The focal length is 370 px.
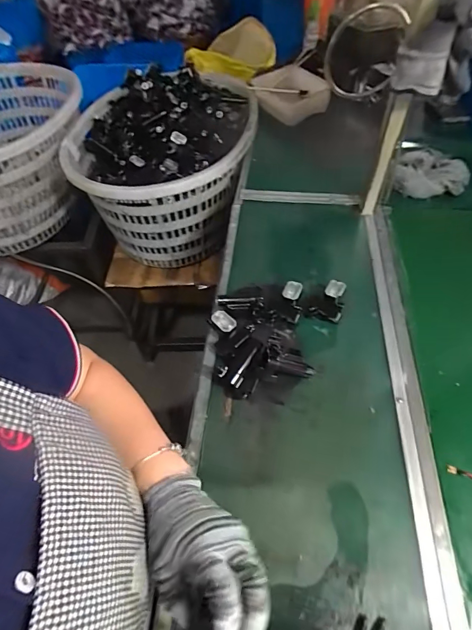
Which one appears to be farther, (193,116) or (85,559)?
(193,116)

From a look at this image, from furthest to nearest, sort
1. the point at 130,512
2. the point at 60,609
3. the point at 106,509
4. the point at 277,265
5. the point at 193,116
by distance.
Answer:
the point at 193,116 → the point at 277,265 → the point at 130,512 → the point at 106,509 → the point at 60,609

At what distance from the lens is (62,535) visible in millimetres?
237

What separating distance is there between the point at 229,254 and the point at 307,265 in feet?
0.493

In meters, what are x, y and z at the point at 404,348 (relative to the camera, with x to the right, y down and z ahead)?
(0.267, 0.053, 0.586)

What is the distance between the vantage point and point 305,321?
62.1cm

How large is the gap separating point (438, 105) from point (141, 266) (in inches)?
39.04

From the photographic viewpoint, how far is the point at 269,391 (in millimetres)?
537

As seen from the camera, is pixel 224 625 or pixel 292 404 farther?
pixel 292 404

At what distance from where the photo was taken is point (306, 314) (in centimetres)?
61.7

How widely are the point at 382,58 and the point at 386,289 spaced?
1.740 ft

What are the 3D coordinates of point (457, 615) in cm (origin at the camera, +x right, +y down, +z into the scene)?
(22.8, 30.9, 38.1)

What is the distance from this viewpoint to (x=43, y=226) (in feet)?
3.502

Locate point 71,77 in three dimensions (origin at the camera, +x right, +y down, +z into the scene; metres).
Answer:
(-0.525, -0.758, 1.182)

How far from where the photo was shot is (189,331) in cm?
156.6

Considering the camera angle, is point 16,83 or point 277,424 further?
point 16,83

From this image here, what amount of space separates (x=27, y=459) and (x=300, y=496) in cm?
32.9

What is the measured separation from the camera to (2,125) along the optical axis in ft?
4.297

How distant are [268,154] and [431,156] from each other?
503 millimetres

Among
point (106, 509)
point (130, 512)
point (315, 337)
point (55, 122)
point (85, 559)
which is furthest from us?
point (55, 122)

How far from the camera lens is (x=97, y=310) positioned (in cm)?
138.4

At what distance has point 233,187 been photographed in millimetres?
1029

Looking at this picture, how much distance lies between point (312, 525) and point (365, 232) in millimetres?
519
